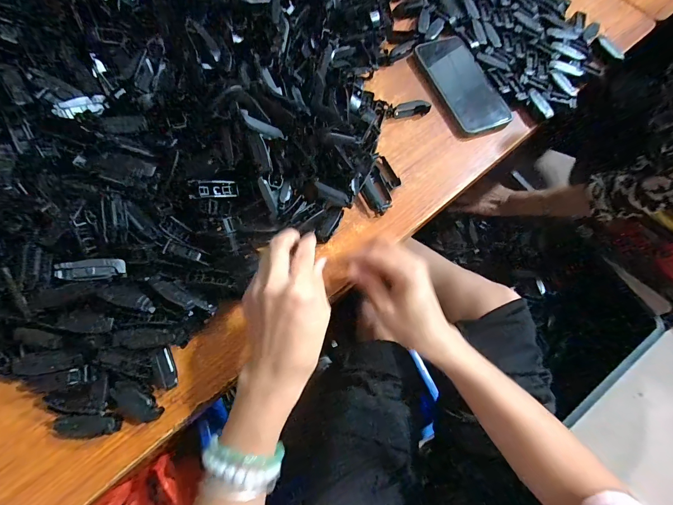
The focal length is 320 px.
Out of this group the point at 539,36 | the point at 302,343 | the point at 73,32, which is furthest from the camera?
the point at 539,36

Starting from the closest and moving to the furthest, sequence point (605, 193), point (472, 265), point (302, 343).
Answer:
point (302, 343) < point (605, 193) < point (472, 265)

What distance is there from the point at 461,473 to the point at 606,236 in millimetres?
566

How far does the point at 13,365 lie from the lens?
28.2cm

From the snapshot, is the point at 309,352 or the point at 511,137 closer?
the point at 309,352

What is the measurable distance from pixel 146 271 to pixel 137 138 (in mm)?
129

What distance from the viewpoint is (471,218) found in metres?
0.771

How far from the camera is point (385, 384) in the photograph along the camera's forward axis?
44.2cm

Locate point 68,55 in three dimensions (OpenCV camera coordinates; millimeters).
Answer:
(-288, -211, 339)

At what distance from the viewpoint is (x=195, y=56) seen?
0.314 metres

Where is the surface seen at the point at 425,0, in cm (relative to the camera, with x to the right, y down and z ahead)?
(13.9, -39.6, 49.6)

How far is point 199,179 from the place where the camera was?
12.30 inches

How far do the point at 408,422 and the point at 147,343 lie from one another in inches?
13.09

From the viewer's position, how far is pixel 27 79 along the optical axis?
324mm

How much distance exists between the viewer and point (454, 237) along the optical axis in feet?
2.515

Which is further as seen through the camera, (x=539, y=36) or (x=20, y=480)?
(x=539, y=36)

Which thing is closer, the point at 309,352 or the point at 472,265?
the point at 309,352

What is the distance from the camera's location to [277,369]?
24.2 cm

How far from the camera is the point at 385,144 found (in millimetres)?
412

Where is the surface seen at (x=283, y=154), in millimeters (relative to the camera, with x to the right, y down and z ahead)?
(-56, -104, 335)

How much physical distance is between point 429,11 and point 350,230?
0.383 meters

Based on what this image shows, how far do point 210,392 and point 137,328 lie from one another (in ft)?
0.290

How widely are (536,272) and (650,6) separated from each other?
0.515 meters
